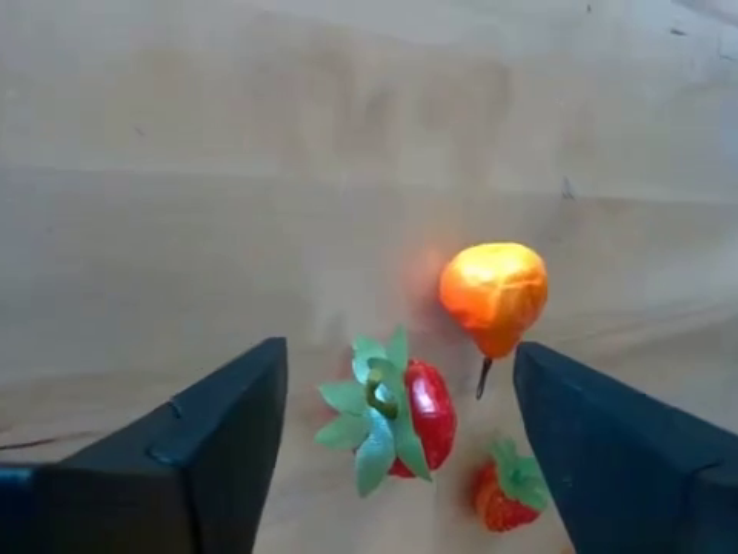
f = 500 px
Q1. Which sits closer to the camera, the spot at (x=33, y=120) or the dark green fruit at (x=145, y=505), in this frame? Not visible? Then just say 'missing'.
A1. missing

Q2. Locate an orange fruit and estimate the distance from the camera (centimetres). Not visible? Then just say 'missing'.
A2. (x=492, y=296), 14cm

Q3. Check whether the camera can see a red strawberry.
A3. Yes

